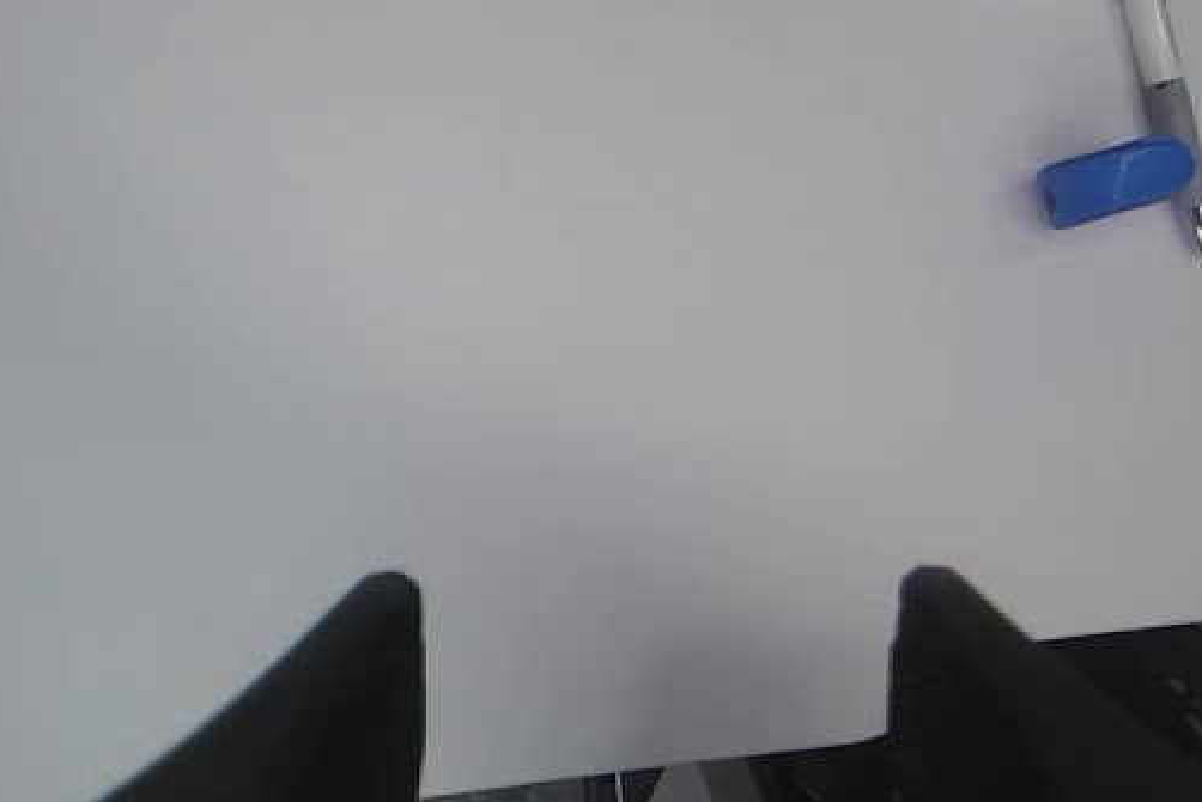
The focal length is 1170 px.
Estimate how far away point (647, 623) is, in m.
0.362
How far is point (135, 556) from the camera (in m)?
0.351
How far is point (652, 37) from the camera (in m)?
0.365
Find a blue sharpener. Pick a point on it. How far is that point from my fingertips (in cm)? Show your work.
Where the fingertips would meet: at (657, 654), depth ≈ 12.0 cm
Blue sharpener: at (1095, 185), depth ≈ 34.2 cm
Forward = object depth - fingertip depth = 34.2 - 12.0 = 22.2 cm
Right of the fingertips ≈ 13.1 cm
Down from the fingertips ≈ -7.8 cm
Distance = √(forward² + right² + down²) = √(22.2² + 13.1² + (-7.8)²) = 26.9 cm
